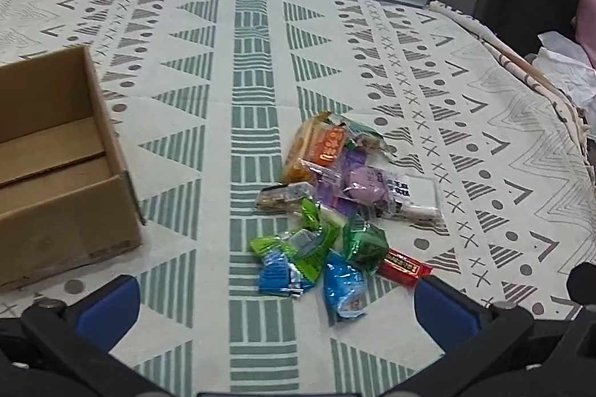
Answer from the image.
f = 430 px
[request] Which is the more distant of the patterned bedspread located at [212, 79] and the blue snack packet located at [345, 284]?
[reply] the patterned bedspread
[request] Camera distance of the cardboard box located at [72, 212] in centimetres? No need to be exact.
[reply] 27 centimeters
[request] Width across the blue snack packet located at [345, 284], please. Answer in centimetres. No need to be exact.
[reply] 3 centimeters
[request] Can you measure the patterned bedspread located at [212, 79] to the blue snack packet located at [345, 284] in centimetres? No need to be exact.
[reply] 33 centimeters
